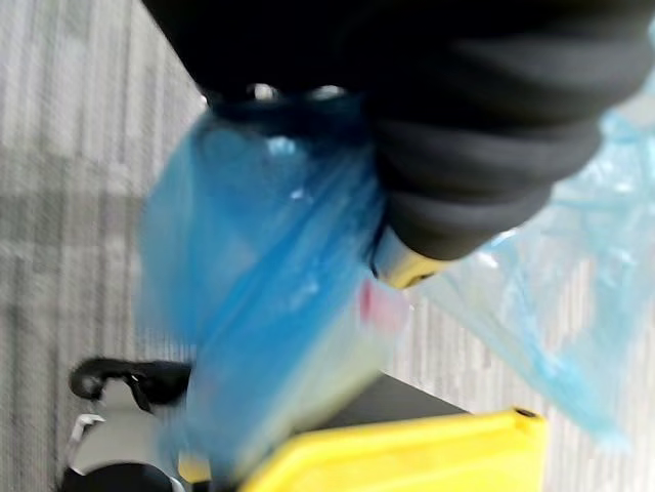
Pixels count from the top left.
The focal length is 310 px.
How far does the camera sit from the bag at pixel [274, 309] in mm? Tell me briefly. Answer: 116 mm, roughly.
